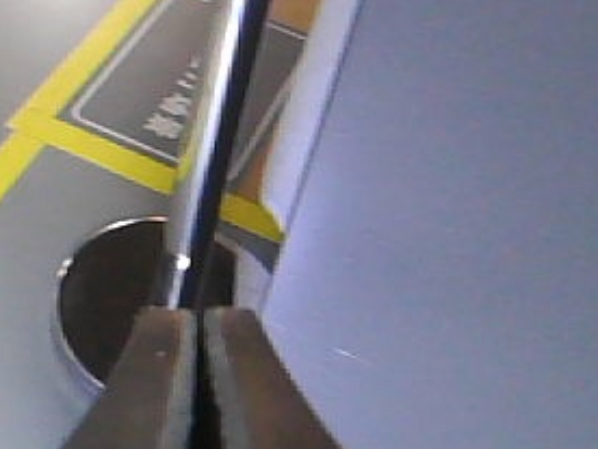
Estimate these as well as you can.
Depth ordering question: the point at 477,44 in front of the point at 380,417 relative to the camera? True or false?

true

how far away is the point at 458,172 from the point at 477,44
(in cm) Leave out the unit.

8.4

Measure the point at 380,417 to the point at 575,326, straight line. (in cm) Leave out the unit.

17.4

If I'm looking through this camera, how far away is the point at 458,172 in cm? Leave out the unit.

60.0

Give me the range from the camera to the point at 510,395. (in cm) Leave out the unit.

70.5

Pick the farther one: the point at 211,293 or the point at 174,103.

point at 174,103

